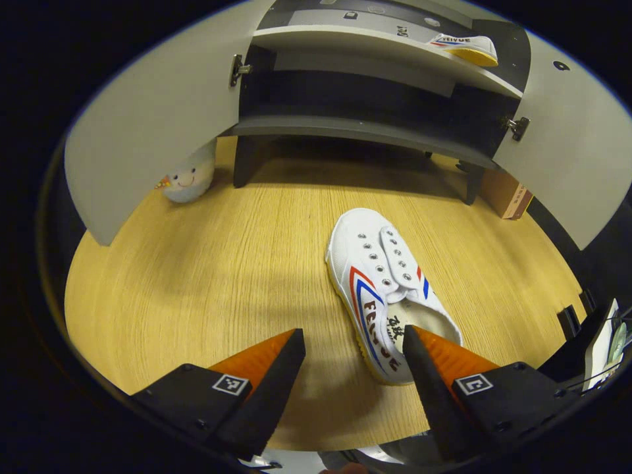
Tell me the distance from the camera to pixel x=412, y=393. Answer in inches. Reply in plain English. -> Pixel x=412, y=393 sits 5.3 in from the camera.
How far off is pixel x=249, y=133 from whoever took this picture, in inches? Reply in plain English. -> The z-distance from the camera to pixel x=249, y=133 is 10.0 in.
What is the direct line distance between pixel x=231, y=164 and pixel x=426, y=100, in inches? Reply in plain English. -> Taking depth into account, pixel x=231, y=164 and pixel x=426, y=100 are 20.5 in apart.
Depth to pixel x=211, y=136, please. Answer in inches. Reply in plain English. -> From the lens, pixel x=211, y=136 is about 8.1 in away.
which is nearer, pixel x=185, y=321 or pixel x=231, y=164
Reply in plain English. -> For pixel x=185, y=321 versus pixel x=231, y=164, closer to the camera is pixel x=185, y=321.
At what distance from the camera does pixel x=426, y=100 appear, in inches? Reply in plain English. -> The z-distance from the camera to pixel x=426, y=100 is 15.4 in.
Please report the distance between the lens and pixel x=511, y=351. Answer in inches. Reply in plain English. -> The distance from the camera to pixel x=511, y=351 comes out to 5.6 in.
